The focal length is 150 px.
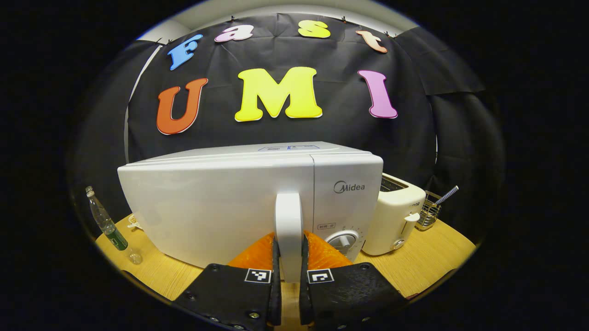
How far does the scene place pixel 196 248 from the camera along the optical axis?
140mm

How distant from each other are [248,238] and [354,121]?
1.904 feet

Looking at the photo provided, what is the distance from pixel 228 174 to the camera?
0.117 m

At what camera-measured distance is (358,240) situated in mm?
138

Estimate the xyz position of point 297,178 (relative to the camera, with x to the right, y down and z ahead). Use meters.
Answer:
(0.004, 0.010, 0.118)

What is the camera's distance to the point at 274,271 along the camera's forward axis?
2.73 inches

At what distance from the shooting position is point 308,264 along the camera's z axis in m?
0.078

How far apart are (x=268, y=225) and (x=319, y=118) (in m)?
0.509

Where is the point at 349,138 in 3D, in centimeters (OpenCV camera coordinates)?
(22.7, -13.3, 54.3)

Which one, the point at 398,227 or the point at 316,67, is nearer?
the point at 398,227

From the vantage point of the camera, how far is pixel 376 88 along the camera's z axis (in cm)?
50.3

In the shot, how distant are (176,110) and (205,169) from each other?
620mm

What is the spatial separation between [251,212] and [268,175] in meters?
0.045

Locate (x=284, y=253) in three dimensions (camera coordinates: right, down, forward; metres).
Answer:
(-0.007, 0.084, 0.106)

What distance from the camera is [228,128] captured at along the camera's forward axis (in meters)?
0.508

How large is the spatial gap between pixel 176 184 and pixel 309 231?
0.147m

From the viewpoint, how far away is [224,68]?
1.499ft

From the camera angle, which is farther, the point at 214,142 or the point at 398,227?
the point at 214,142

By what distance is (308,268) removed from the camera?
7.3cm

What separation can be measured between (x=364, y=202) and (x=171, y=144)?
698mm

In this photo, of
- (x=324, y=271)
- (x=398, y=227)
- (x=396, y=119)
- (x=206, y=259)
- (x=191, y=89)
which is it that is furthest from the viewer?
(x=396, y=119)

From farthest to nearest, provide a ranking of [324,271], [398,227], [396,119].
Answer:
1. [396,119]
2. [398,227]
3. [324,271]

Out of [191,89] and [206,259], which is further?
[191,89]
